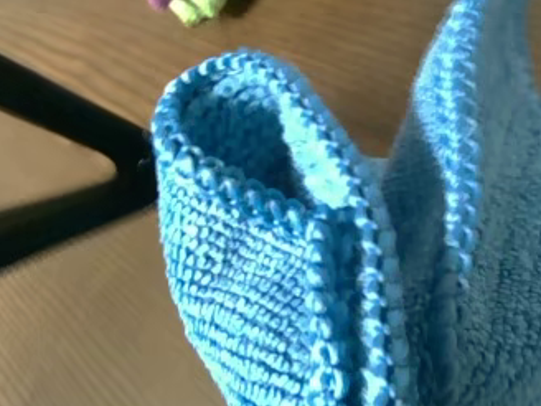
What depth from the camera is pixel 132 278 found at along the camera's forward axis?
28.2 cm

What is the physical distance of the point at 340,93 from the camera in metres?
0.255

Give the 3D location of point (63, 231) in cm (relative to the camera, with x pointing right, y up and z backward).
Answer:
(-4.5, -0.6, -12.6)

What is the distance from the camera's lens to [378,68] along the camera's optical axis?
0.248m

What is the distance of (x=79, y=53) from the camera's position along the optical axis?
40.8 cm

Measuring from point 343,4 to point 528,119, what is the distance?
135 mm

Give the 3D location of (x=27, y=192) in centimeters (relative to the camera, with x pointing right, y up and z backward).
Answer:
(-15.3, 0.7, -36.8)

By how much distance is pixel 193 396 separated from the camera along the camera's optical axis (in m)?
0.232

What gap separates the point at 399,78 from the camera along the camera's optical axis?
23.9 centimetres

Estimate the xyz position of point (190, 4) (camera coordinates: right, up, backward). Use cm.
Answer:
(-4.6, 11.9, -32.9)

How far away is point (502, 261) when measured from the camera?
16.1 centimetres

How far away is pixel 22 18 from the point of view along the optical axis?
0.488 metres

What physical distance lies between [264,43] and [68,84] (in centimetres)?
16.7

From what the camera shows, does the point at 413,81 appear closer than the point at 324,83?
Yes

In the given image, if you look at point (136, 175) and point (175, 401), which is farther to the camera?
point (175, 401)

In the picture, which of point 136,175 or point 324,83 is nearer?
point 136,175

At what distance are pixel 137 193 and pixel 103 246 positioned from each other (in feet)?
0.590

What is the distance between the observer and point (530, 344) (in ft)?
0.486

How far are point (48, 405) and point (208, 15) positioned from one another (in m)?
0.234

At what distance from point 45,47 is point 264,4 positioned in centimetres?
21.2

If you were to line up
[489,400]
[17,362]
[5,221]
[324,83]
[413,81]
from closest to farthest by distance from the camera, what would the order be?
1. [5,221]
2. [489,400]
3. [413,81]
4. [324,83]
5. [17,362]

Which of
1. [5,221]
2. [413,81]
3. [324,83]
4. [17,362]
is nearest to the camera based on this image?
[5,221]

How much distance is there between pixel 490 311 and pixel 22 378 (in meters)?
0.247
